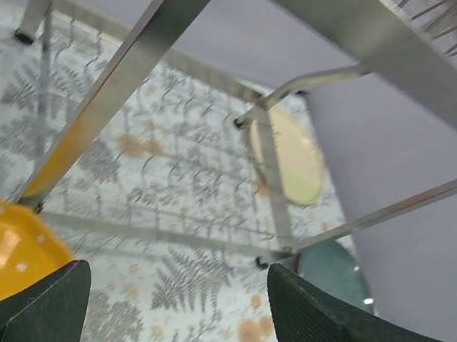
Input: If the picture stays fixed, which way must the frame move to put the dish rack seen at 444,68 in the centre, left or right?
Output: right
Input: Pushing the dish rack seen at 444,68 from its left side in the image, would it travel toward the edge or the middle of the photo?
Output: the edge
